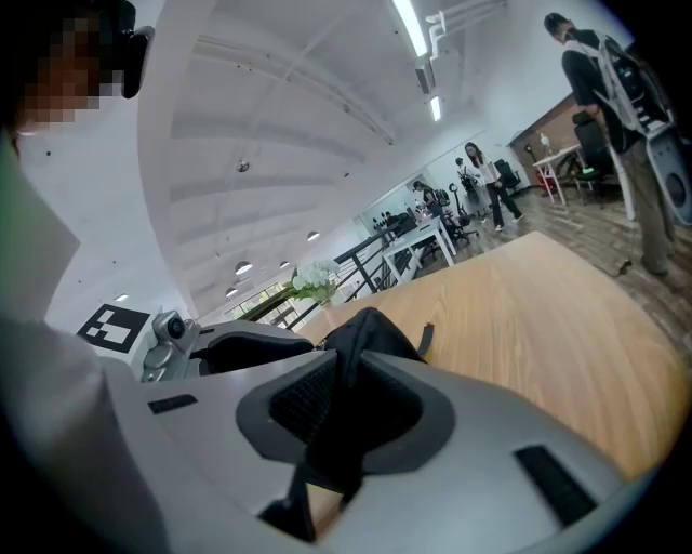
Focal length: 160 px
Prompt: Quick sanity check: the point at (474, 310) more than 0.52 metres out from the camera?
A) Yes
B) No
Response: B) No

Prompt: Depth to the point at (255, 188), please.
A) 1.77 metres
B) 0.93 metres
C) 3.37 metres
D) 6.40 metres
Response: C) 3.37 metres

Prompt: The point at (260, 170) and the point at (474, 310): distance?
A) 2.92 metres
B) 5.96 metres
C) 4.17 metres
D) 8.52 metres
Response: C) 4.17 metres

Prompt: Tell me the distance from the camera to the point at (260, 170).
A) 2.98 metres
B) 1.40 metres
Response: A) 2.98 metres

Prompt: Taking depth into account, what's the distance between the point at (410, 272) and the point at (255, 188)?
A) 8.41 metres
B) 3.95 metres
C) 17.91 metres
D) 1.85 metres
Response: B) 3.95 metres

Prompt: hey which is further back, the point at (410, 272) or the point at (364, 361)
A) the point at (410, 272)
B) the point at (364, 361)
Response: A) the point at (410, 272)

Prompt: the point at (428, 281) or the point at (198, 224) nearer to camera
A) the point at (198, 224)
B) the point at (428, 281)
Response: B) the point at (428, 281)

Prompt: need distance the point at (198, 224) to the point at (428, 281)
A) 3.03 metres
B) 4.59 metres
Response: B) 4.59 metres

